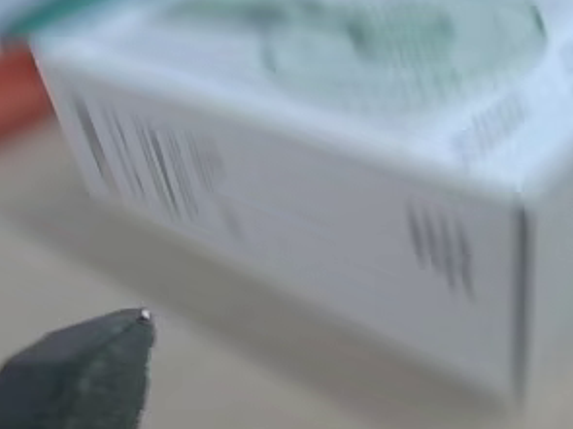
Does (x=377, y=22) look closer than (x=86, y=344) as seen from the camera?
No

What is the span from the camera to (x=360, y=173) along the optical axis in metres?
0.235

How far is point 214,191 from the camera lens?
0.997 feet

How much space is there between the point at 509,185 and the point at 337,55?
10.4cm

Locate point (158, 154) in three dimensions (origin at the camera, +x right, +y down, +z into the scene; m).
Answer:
(-0.052, -0.024, 0.321)

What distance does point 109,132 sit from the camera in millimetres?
343

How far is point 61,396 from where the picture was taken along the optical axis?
0.071 metres

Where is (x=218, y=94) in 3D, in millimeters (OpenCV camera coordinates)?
(-23, -42, 277)

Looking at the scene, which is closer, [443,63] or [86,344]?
[86,344]

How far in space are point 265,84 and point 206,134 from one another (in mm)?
29

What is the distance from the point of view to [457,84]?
0.247 meters

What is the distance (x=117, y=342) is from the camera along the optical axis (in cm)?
8.8

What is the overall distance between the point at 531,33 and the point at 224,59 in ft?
0.376

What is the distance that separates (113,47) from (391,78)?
0.138m

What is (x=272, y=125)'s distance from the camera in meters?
0.255

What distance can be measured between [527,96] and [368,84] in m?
0.053

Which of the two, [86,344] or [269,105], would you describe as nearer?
[86,344]

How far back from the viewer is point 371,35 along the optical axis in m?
0.289

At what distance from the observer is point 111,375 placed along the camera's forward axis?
8.3 centimetres

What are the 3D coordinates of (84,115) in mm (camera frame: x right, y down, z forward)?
(-89, -43, 351)

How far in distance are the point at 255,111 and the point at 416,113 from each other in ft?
0.183
